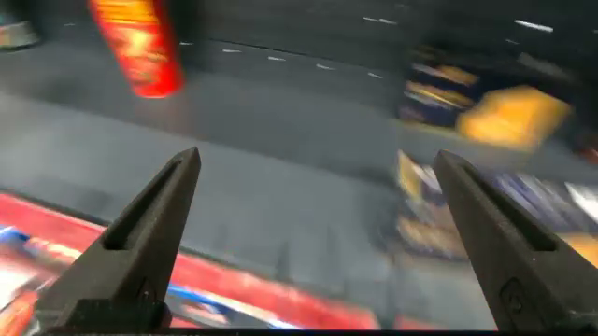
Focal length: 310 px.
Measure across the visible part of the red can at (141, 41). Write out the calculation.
Physical size ~ 8.0 cm
Endpoints: (116, 54), (169, 27)
Apparent size = sqrt((169 - 116)**2 + (54 - 27)**2) = 59 px
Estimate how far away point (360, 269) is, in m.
0.285
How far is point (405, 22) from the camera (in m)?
0.424
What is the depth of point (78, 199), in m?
0.333
